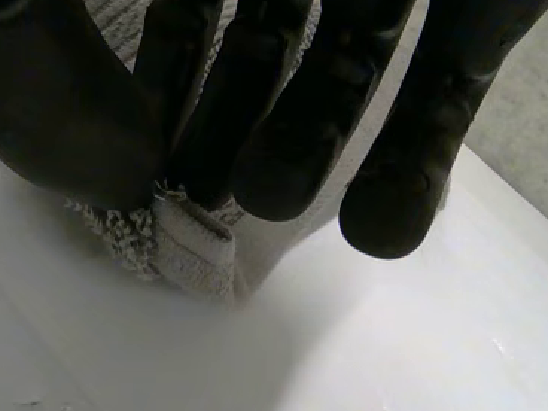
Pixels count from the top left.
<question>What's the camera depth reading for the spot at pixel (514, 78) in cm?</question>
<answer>57.3 cm</answer>
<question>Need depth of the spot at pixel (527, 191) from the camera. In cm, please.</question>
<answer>58.2 cm</answer>
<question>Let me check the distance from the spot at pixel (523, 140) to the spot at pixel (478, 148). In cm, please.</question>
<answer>3.8 cm</answer>
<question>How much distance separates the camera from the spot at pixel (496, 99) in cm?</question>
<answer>58.2 cm</answer>
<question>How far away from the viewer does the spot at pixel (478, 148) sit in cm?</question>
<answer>59.4 cm</answer>
